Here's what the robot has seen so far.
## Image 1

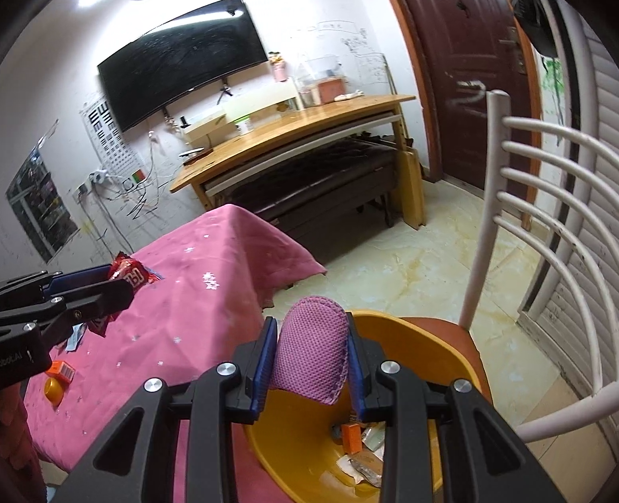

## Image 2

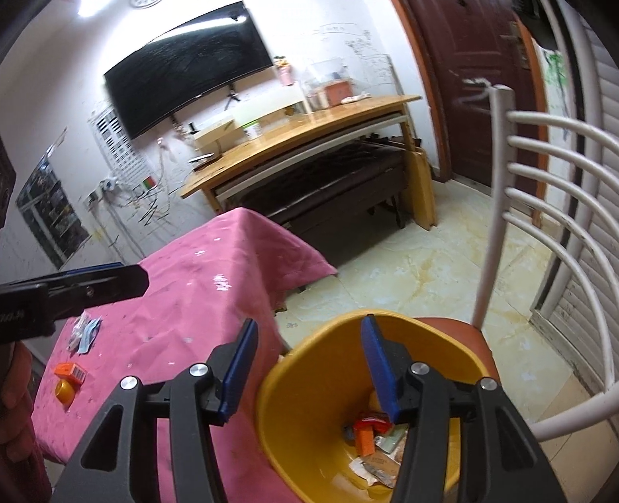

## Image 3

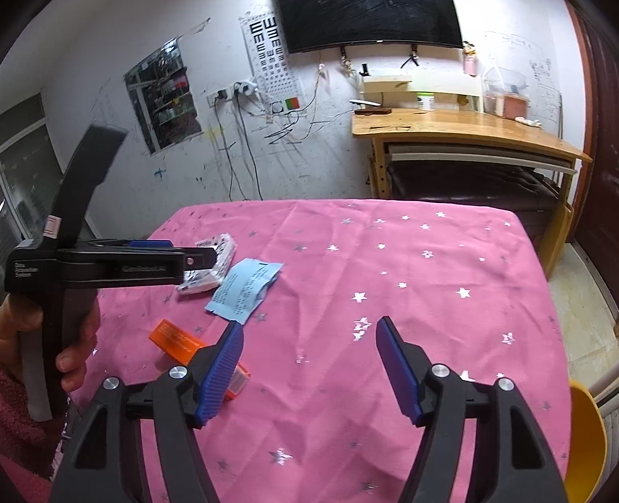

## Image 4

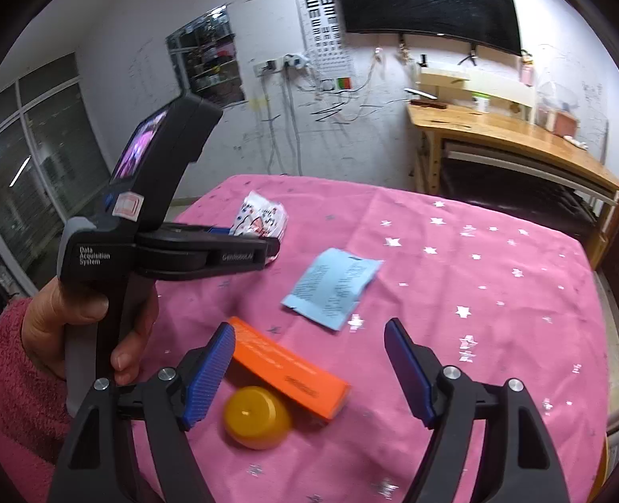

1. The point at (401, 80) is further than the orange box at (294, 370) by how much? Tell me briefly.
Approximately 89.5 centimetres.
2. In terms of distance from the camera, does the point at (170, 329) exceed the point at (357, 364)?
Yes.
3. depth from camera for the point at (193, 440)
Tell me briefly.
About 11.2 centimetres.
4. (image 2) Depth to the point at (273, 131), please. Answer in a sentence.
I'd estimate 124.1 centimetres.
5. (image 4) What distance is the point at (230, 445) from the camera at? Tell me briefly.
About 11.1 centimetres.
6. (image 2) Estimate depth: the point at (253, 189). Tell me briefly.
Somewhere near 132.6 centimetres.
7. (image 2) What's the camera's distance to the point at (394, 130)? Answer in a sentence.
The point at (394, 130) sits about 148.3 centimetres away.
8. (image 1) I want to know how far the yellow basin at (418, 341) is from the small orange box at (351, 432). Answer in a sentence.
They're about 21.6 centimetres apart.
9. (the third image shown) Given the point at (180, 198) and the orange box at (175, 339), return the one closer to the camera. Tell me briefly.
The orange box at (175, 339), by the look of it.
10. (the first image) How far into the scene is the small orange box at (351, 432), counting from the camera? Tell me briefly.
Around 31.5 centimetres.
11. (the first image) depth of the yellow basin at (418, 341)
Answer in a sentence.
It's roughly 23.7 centimetres from the lens.
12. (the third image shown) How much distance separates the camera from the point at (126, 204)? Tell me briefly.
193.4 centimetres, roughly.
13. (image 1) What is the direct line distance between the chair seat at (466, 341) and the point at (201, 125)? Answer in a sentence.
It's about 151.4 centimetres.
